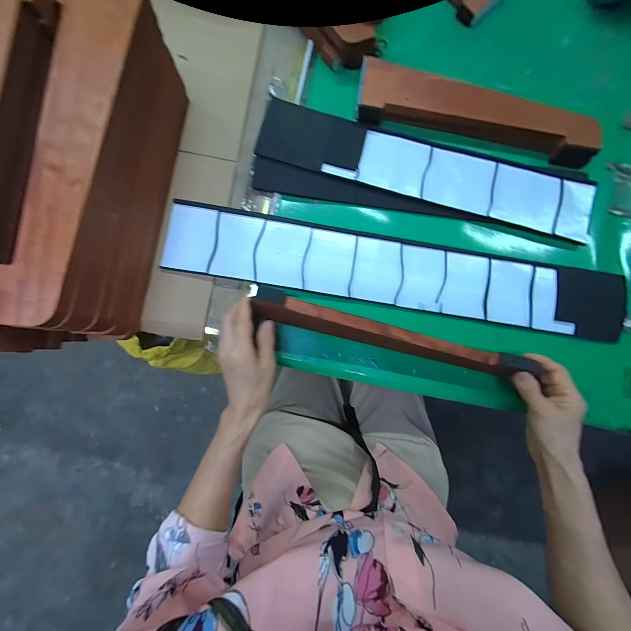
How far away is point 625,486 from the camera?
3.420 feet

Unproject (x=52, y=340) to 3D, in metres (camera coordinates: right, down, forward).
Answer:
(-0.283, 0.027, 0.292)

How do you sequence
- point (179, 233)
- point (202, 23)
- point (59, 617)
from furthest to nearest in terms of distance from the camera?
1. point (59, 617)
2. point (202, 23)
3. point (179, 233)

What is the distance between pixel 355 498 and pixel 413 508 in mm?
97

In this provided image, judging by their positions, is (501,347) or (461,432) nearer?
(501,347)

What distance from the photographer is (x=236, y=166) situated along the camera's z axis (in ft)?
1.294

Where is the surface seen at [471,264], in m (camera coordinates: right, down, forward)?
(0.222, -0.072, 0.386)

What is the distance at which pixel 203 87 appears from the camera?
0.400 meters

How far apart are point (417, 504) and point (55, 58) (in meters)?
0.667

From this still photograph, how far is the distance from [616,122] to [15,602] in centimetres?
201.5

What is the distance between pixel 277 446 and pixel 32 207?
42.4 centimetres

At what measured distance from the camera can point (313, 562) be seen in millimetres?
191

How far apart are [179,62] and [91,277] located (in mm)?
354

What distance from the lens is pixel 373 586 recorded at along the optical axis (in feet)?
0.591

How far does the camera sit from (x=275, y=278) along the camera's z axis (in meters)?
0.369

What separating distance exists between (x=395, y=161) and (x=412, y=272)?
16.6 centimetres

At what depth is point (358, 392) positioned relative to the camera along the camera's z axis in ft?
1.770

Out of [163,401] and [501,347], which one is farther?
[163,401]

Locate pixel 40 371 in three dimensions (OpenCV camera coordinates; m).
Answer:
(-1.024, 0.208, 1.010)

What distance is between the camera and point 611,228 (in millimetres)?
393

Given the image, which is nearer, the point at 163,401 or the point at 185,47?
the point at 185,47

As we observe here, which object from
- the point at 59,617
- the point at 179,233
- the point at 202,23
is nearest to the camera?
the point at 179,233

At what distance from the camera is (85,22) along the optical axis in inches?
10.45
